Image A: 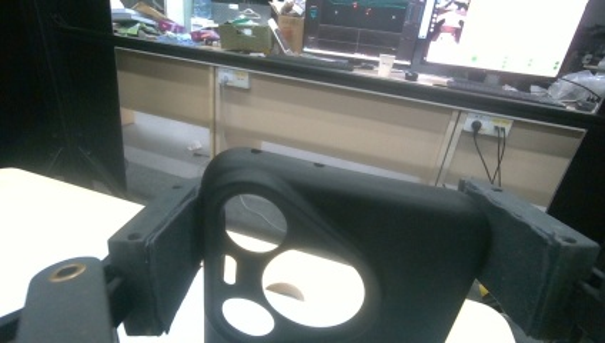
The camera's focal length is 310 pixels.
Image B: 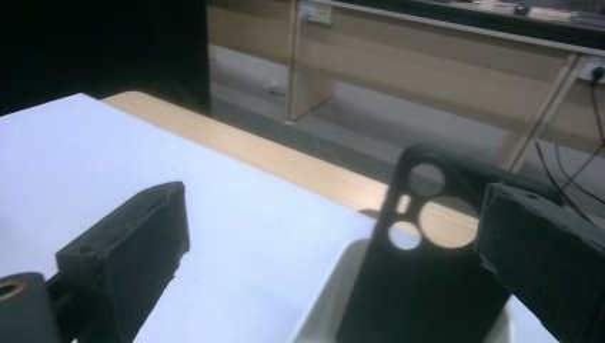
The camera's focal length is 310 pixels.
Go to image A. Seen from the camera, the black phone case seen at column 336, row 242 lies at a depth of 82 mm.
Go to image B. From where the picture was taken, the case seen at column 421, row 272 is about 179 mm away.
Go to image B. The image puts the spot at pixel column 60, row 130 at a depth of 444 mm.
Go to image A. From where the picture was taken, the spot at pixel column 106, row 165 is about 1379 mm away.
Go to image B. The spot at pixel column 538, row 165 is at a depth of 1588 mm.
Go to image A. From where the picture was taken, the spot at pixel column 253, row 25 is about 1577 mm away.
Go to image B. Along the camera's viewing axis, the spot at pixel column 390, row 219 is 180 mm out.
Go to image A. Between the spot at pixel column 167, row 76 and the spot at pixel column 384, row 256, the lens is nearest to the spot at pixel column 384, row 256.
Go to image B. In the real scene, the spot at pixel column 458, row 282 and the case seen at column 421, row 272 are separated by 20 mm, point to point.
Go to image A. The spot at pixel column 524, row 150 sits 1288 mm from the camera.
